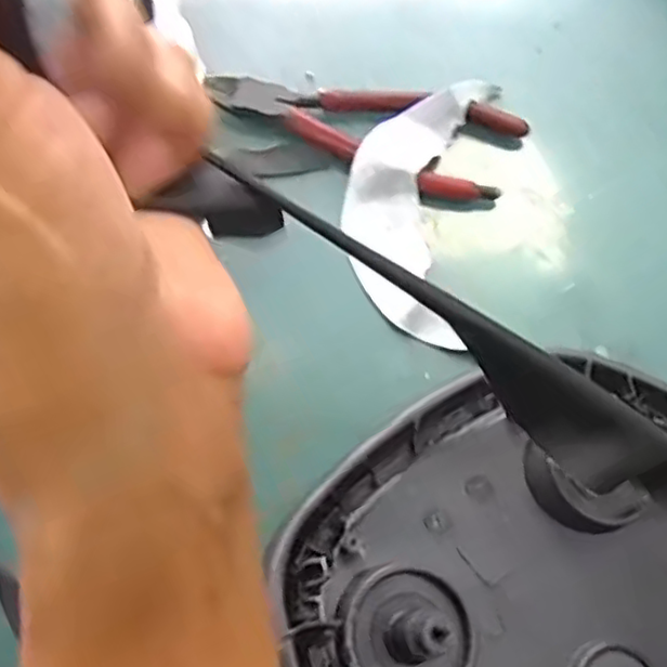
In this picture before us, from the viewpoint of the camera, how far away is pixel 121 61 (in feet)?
0.429

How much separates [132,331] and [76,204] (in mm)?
21

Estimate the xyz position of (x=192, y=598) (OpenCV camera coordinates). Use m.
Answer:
(-0.026, 0.049, 0.133)

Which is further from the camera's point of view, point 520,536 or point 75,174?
point 520,536

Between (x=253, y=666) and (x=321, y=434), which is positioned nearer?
(x=253, y=666)

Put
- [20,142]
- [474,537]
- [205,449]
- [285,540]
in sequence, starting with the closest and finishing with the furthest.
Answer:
1. [20,142]
2. [205,449]
3. [285,540]
4. [474,537]

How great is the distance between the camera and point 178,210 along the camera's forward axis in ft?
0.488

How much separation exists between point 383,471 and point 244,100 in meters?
0.204

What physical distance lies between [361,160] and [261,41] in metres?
0.099

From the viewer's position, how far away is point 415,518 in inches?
9.47

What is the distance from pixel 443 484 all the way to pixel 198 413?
14.2 centimetres

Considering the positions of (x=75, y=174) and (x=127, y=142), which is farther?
(x=127, y=142)

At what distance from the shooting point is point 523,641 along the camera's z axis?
226 millimetres

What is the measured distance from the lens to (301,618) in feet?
0.690

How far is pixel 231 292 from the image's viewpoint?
144mm

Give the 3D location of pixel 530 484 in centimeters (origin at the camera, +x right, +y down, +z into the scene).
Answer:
(6.9, 5.3, 25.1)

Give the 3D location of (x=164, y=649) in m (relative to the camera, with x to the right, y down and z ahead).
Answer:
(-0.031, 0.058, 0.132)

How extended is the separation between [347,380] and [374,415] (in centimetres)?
1.9

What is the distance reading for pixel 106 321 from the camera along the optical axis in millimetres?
107

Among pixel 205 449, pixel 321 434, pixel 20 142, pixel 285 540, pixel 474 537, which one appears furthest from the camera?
pixel 321 434

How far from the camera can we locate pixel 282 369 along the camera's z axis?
0.306m

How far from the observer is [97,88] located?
0.127 metres
